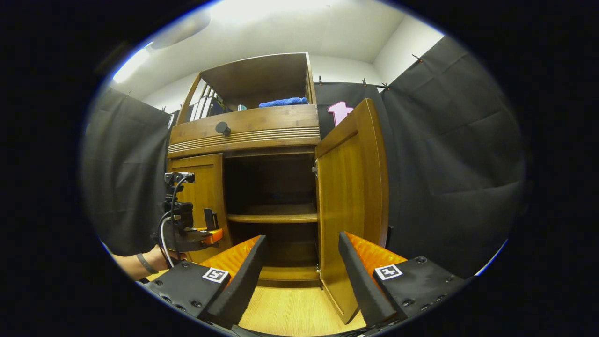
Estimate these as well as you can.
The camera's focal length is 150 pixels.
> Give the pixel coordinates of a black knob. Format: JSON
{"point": [222, 128]}
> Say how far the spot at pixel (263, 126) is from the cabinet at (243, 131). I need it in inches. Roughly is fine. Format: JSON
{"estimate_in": 2}
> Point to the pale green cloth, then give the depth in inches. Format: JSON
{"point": null, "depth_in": null}
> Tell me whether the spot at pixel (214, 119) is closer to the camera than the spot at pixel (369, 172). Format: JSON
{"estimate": false}
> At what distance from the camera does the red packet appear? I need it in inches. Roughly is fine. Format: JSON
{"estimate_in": null}
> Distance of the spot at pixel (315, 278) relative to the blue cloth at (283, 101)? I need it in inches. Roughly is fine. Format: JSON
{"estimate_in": 28}
